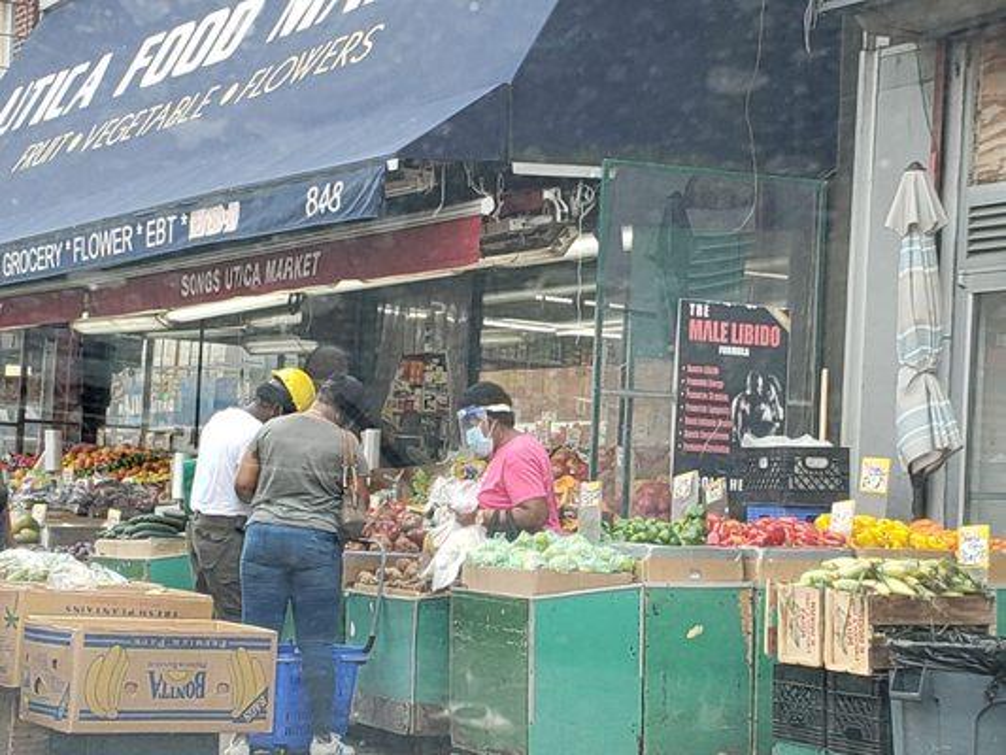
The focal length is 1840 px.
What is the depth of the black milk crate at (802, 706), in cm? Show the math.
Endpoints: (799, 665), (798, 743)
Actual size ≈ 34.9 cm
Apparent size = √((799 - 798)² + (743 - 665)²) = 78 px
Depth = focal length × actual size / apparent size = 1840 × 34.9 / 78 = 823.3 cm
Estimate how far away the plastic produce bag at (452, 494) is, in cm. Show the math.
Endpoints: (428, 494), (478, 494)
Actual size ≈ 28.8 cm
Apparent size = 478 - 428 = 50 px
Depth = focal length × actual size / apparent size = 1840 × 28.8 / 50 = 1059.8 cm
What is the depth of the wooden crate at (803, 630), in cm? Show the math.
Endpoints: (799, 584), (798, 665)
Actual size ≈ 36.4 cm
Apparent size = √((799 - 798)² + (665 - 584)²) = 81 px
Depth = focal length × actual size / apparent size = 1840 × 36.4 / 81 = 826.9 cm
